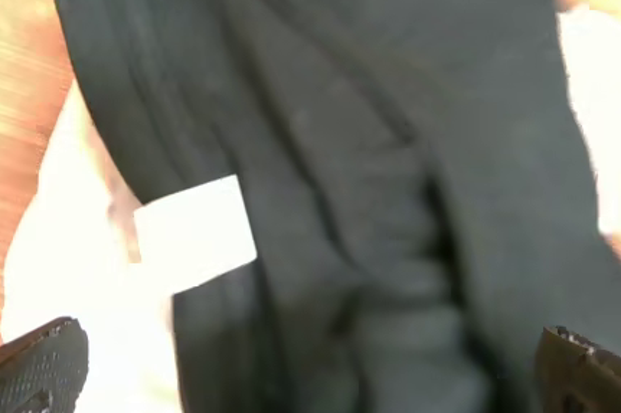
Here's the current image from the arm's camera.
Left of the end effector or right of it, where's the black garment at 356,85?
right
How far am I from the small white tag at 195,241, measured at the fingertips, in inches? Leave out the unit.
2.3
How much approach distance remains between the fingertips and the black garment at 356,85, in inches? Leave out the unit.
3.2
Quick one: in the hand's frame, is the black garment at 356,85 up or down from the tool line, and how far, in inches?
up: 1.3
